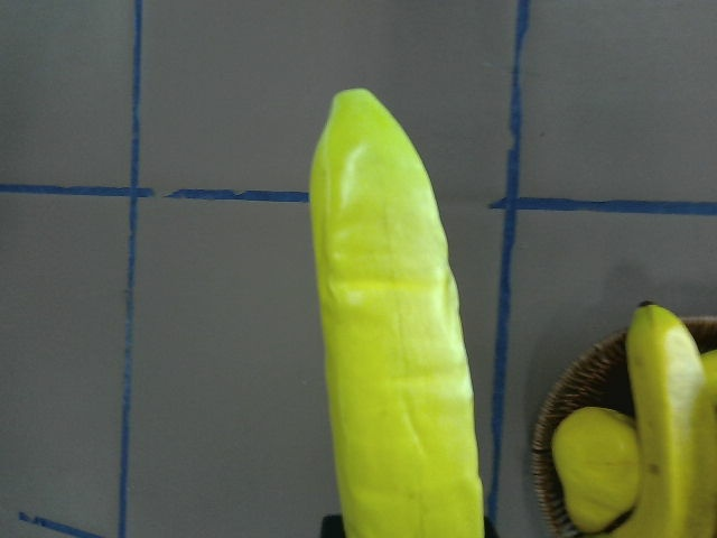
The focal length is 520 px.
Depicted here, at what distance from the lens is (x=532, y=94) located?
432 mm

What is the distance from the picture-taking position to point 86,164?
1.927 ft

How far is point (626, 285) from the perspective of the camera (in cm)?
41.2

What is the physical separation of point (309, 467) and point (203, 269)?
0.745 ft

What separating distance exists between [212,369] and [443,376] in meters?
0.459

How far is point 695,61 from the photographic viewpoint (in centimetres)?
39.4

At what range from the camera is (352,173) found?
0.128m

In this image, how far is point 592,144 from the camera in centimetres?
41.8

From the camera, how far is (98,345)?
0.587m

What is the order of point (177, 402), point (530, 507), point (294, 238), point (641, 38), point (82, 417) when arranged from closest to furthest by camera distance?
point (641, 38) → point (530, 507) → point (294, 238) → point (177, 402) → point (82, 417)

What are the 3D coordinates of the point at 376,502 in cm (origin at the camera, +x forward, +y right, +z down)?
(11.7, 0.4, 5.3)

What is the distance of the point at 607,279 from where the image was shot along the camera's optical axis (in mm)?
416

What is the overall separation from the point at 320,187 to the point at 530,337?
1.150 ft

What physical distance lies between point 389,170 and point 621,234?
0.347 meters

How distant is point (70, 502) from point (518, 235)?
587 mm

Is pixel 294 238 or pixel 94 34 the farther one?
pixel 94 34

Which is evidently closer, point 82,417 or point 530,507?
point 530,507

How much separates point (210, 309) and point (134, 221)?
0.134m

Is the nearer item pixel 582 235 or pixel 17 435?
pixel 582 235

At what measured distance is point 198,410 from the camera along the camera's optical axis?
21.46 inches

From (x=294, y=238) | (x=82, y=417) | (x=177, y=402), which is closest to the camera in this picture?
(x=294, y=238)

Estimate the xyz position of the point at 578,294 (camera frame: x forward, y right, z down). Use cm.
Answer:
(42.4, 17.9, 2.2)

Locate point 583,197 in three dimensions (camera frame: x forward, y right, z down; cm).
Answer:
(42.1, 18.1, -5.6)
